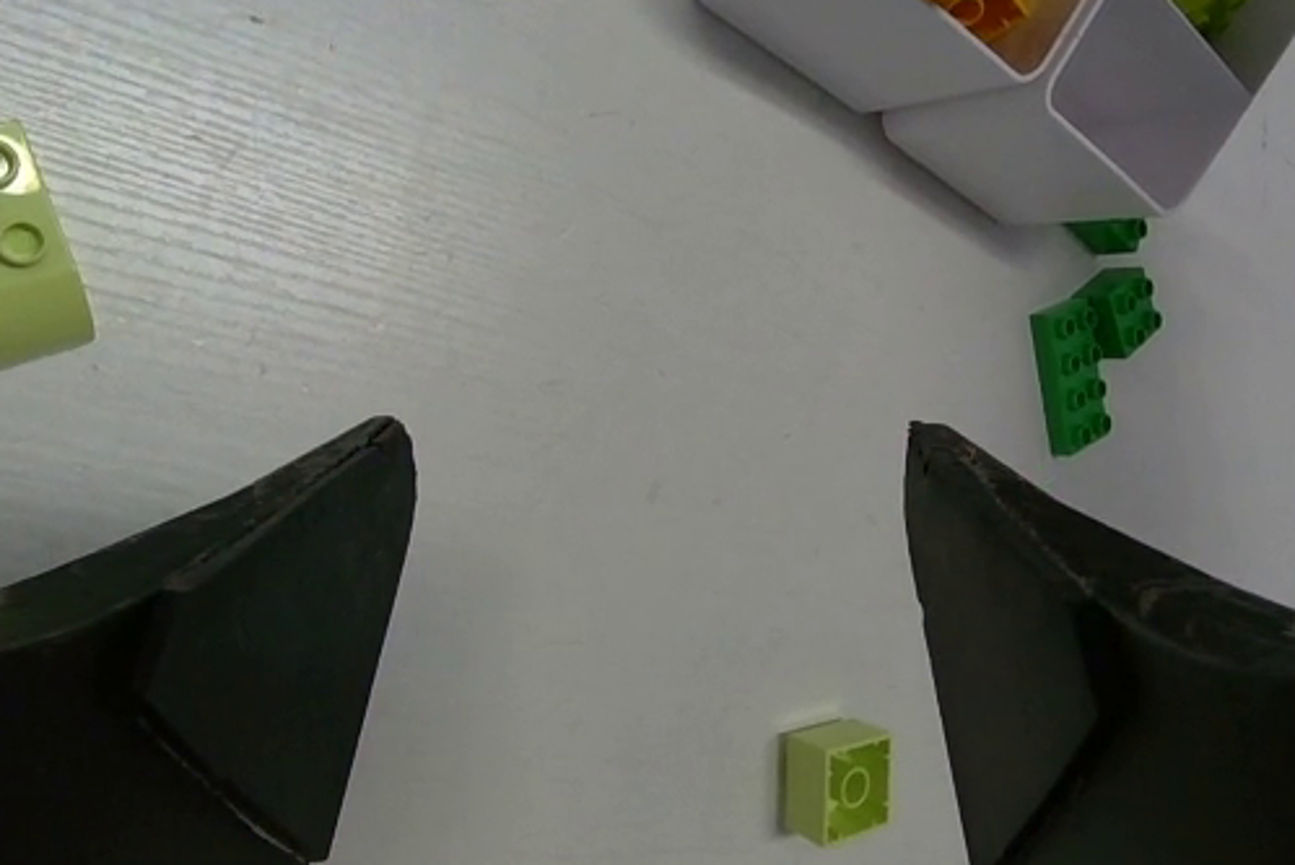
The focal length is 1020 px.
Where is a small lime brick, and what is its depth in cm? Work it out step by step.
Pixel: (839, 777)
Edge pixels: (779, 781), (891, 781)
Size in pixels = 891 − 779 = 112 px
True size ≈ 4.0 cm
Depth = focal length × true size ÷ size in pixels = 1020 × 4.0 ÷ 112 = 36.4 cm
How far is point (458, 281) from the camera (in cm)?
28.0
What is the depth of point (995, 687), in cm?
10.3
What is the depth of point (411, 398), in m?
0.272
